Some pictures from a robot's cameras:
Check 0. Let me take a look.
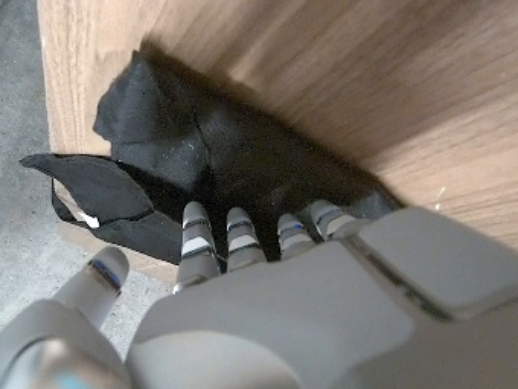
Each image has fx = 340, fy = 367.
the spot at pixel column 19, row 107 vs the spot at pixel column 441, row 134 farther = the spot at pixel column 19, row 107
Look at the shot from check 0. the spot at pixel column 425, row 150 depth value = 165 mm
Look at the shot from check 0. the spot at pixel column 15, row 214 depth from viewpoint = 748 mm
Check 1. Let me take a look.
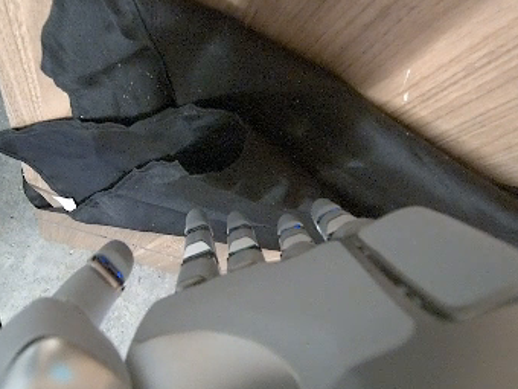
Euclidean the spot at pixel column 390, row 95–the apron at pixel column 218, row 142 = 96 mm
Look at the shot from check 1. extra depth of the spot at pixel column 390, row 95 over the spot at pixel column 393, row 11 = 46 mm
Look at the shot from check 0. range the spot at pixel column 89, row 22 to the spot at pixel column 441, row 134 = 156 mm
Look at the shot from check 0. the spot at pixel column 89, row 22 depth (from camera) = 137 mm
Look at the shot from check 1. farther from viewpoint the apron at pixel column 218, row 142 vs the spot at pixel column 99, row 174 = the spot at pixel column 99, row 174
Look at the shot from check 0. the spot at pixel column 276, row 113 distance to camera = 159 mm
